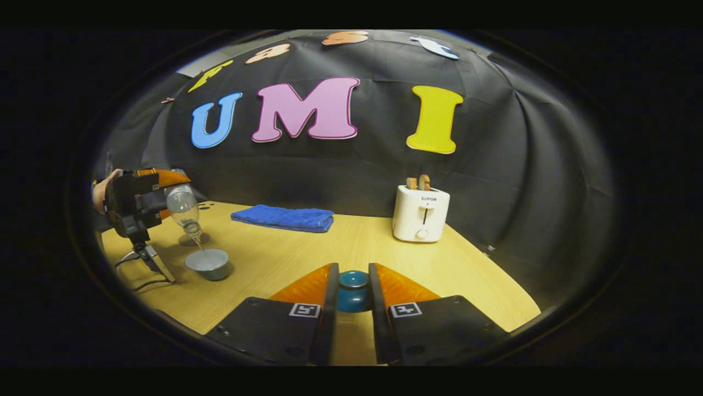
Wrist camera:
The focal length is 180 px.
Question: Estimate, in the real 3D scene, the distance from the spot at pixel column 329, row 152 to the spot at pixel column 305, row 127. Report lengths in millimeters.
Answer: Straight line: 133mm.

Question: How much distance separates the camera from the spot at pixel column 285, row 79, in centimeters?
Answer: 48.4cm, roughly.

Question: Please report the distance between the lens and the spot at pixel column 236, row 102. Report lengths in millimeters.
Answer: 505mm, roughly.

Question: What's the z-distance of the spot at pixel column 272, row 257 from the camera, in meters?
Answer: I'd say 0.328m.

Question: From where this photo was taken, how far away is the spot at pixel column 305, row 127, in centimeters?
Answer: I'd say 53.4cm.

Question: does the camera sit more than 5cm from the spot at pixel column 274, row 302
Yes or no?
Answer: Yes.

